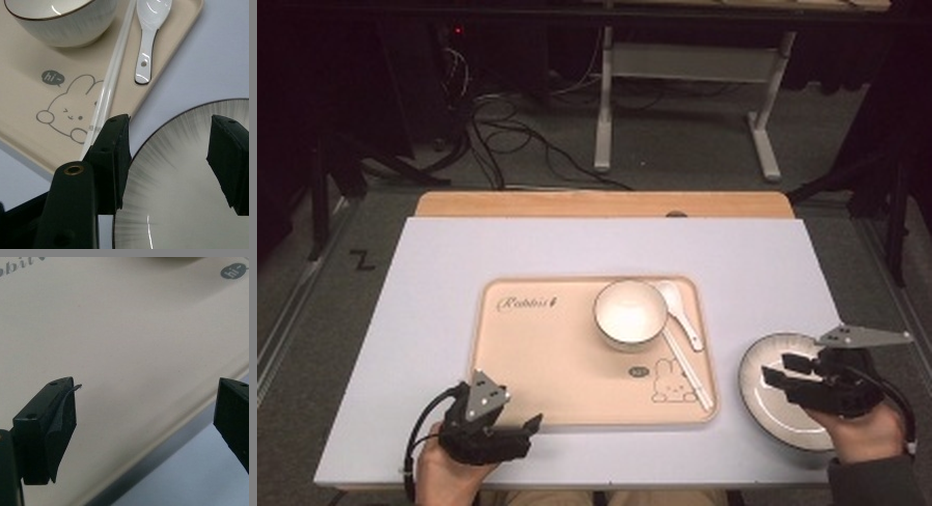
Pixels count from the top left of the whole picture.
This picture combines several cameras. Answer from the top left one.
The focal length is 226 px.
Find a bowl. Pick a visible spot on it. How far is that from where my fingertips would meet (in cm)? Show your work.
Where the fingertips would meet: pixel (167, 141), depth: about 11.2 cm
Bowl: pixel (59, 20), depth: about 20.0 cm
Forward = object depth - fingertip depth = 20.0 - 11.2 = 8.8 cm
Right of the fingertips: about -8.9 cm
Down from the fingertips: about -10.2 cm
Total distance = sqrt(forward^2 + right^2 + down^2) = sqrt(8.8^2 + (-8.9)^2 + (-10.2)^2) = 16.1 cm
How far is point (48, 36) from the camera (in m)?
0.22
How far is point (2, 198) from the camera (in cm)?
20.3
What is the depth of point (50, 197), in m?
0.06
